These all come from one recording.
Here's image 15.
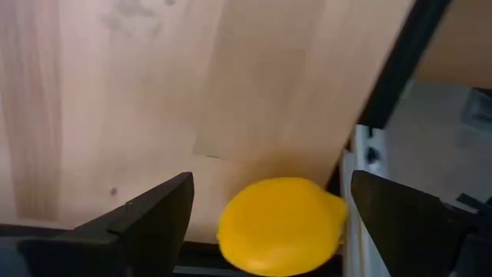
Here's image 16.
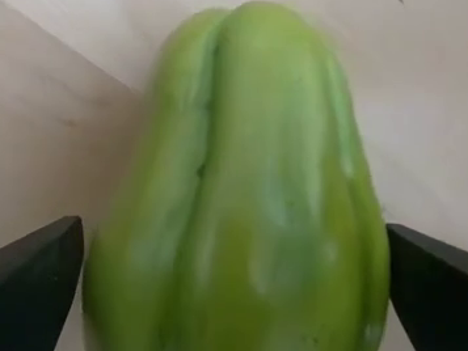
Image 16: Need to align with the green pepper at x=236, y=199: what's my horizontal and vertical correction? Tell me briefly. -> It needs 0.3 centimetres to the left and 1.9 centimetres up.
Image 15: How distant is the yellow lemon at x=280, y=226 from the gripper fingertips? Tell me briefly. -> Looks like 3.3 centimetres.
